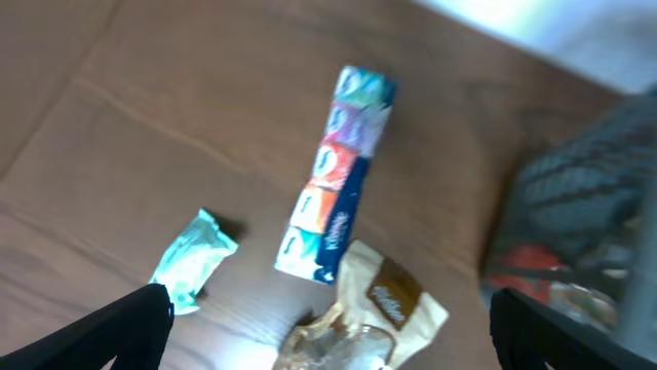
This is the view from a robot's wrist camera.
Q: Of the teal packet at column 193, row 259 and the tissue pack at column 335, row 177, how many sit further right in the photo than the tissue pack at column 335, row 177: none or one?
A: none
Q: In Hebrew reading order, which of the tissue pack at column 335, row 177 or the teal packet at column 193, row 259 would be read last?
A: the teal packet
